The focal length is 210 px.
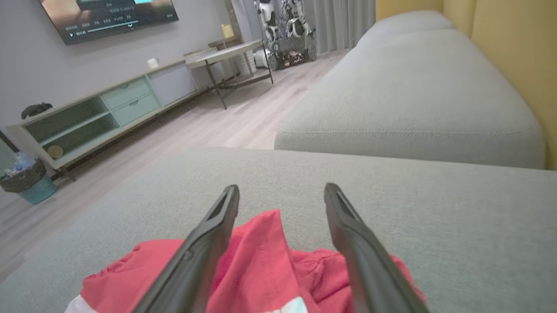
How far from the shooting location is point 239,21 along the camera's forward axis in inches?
128.13

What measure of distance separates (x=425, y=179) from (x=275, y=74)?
2920mm

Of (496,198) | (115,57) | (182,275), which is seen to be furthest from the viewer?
(115,57)

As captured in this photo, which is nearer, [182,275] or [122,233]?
[182,275]

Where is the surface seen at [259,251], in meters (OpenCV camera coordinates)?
(-0.013, 0.053, 0.145)

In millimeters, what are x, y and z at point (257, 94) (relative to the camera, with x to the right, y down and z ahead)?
(-227, -839, 2253)

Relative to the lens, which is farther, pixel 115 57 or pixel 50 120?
pixel 115 57

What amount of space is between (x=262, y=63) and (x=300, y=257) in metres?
3.690

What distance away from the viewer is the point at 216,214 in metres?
0.091

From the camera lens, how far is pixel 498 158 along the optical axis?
36.0 centimetres

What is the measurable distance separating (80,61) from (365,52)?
2272mm

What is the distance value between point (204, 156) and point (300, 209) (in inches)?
12.37

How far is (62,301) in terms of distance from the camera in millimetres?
247

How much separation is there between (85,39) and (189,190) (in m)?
2.327

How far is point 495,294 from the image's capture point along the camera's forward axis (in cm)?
14.1

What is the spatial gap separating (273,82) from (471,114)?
2.323 meters

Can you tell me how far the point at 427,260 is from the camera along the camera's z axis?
0.567ft

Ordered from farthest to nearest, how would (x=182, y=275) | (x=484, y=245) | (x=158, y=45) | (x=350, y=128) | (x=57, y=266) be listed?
(x=158, y=45), (x=350, y=128), (x=57, y=266), (x=484, y=245), (x=182, y=275)

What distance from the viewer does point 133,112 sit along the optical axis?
1904 mm

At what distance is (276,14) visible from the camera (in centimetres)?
311.4

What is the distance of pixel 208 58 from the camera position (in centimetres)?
185.9

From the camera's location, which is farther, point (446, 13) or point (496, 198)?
point (446, 13)

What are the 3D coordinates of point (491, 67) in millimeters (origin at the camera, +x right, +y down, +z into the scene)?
(578, -291, 552)
